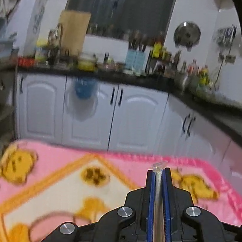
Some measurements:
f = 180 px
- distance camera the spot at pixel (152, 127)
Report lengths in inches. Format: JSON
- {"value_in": 61}
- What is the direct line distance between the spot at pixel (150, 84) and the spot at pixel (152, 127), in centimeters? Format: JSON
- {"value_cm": 36}
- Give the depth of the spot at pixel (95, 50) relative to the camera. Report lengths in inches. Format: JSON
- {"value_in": 71}
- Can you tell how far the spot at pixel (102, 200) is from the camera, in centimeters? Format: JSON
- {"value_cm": 44}
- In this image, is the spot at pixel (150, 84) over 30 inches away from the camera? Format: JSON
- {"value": true}
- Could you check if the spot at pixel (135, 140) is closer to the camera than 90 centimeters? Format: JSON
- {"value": false}
